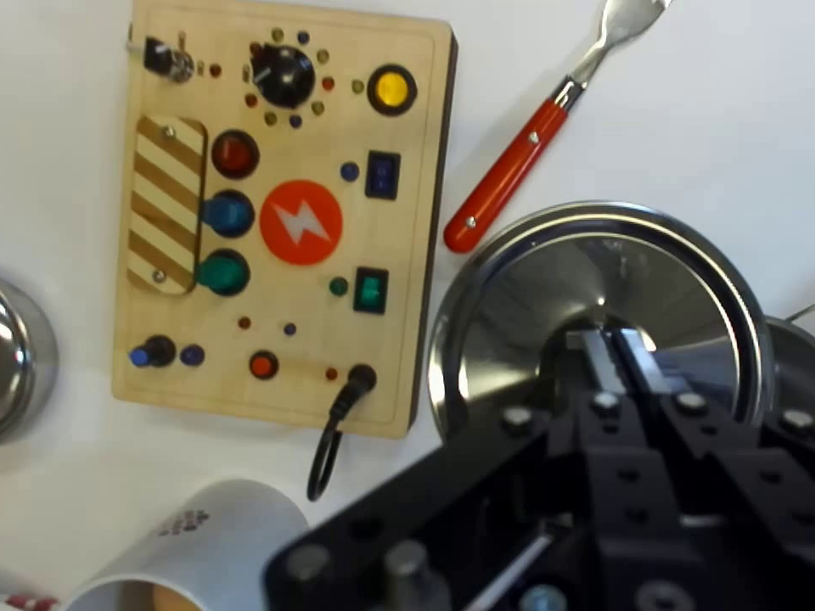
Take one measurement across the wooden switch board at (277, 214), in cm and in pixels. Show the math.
True size ≈ 15.4 cm
Opposite edges: (123, 198), (436, 231)
Apparent size = √((436 - 123)² + (231 - 198)²) = 315 px
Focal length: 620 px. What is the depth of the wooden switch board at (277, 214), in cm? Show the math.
Depth = focal length × true size / apparent size = 620 × 15.4 / 315 = 30.3 cm
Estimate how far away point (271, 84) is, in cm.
29.1
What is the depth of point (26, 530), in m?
0.357
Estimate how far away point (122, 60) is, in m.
0.330
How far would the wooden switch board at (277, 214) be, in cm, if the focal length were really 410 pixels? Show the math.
Depth = focal length × true size / apparent size = 410 × 15.4 / 315 = 20.0 cm
